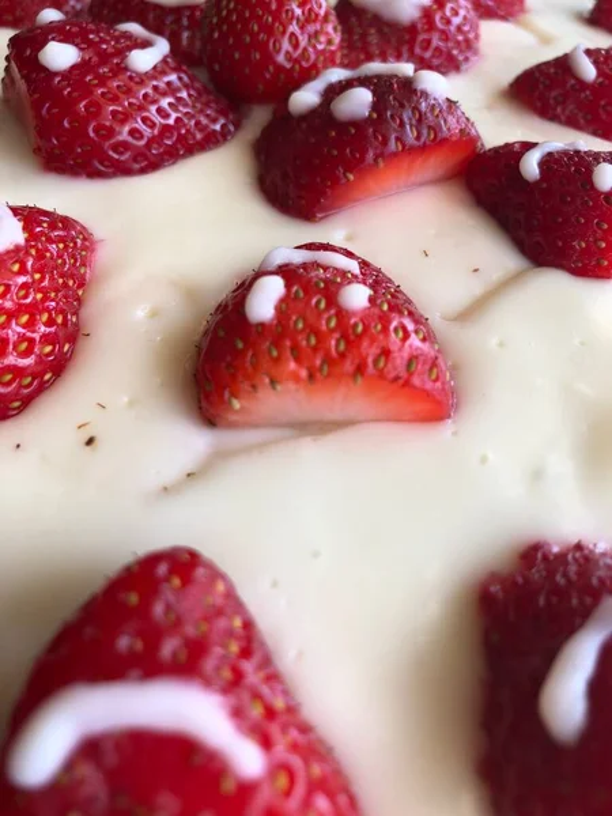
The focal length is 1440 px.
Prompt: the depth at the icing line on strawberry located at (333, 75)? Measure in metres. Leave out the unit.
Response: 0.191

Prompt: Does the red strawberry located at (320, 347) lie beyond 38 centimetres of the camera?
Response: Nope.

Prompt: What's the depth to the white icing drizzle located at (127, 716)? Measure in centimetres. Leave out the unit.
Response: 12.9

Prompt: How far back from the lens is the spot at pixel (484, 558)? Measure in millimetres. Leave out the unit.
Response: 153

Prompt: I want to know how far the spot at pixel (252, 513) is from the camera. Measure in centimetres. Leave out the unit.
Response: 15.5

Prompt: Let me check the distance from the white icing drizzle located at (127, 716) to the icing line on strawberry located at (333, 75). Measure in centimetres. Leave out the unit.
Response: 9.7

